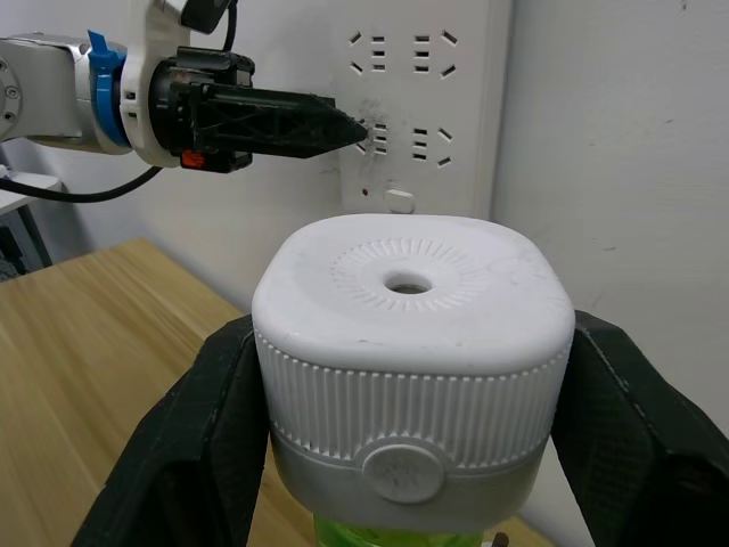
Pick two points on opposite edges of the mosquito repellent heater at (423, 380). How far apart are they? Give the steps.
Actual size: about 4.9 cm
Endpoints: (263, 380), (562, 380)
Apparent size = 562 - 263 = 299 px
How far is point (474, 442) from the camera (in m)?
0.07
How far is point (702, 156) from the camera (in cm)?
17.7
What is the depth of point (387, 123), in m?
0.24
